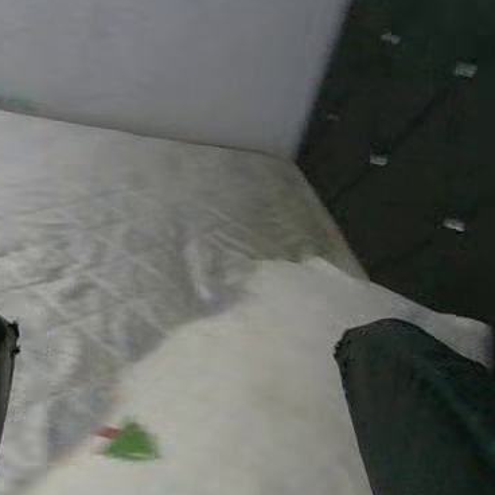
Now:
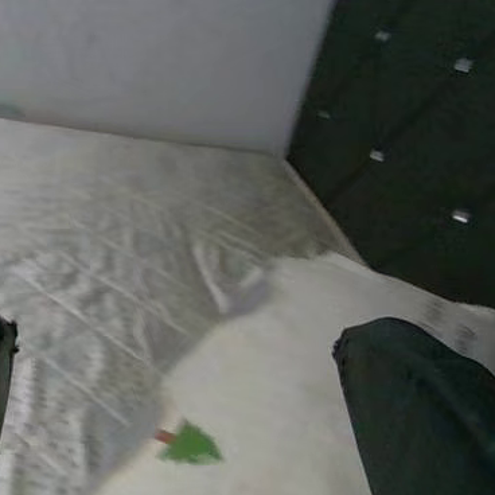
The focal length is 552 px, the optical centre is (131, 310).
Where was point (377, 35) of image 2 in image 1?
[384, 37]
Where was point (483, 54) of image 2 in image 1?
[484, 61]
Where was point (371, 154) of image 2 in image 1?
[374, 159]
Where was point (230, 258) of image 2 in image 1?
[224, 259]
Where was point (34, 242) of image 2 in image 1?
[24, 236]
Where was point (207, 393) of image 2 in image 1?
[158, 392]
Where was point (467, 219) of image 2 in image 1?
[462, 228]
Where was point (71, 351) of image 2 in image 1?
[45, 344]
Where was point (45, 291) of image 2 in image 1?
[28, 284]
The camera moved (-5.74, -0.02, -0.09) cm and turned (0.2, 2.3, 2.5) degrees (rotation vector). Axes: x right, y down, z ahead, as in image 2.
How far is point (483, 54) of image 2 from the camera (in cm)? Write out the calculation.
Match in image 1: (484, 61)
Lens distortion: small
Corrected for the turn = (484, 61) rotated by (-0.2, -2.3, -2.5) degrees = (442, 55)
Shift in x = 442 - 483 = -41 px
Pixels from centre = 442 - 131 = 311 px
Depth = (focal length × move right - pixels from centre × move ahead) / shift = (552 × (-5.74) - 311 × (-0.09)) / (-41) = (-3168.48 - (-27.99)) / (-41) = -3140.49 / (-41) = 76.6 cm
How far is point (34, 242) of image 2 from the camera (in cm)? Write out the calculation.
Match in image 1: (24, 236)
Lens distortion: small
Corrected for the turn = (24, 236) rotated by (-0.2, -2.3, -2.5) degrees = (-2, 243)
Shift in x = -2 - 34 = -36 px
Pixels from centre = -2 - 131 = -133 px
Depth = (focal length × move right - pixels from centre × move ahead) / shift = (552 × (-5.74) - (-133) × (-0.09)) / (-36) = (-3168.48 - 11.97) / (-36) = -3180.45 / (-36) = 88.3 cm
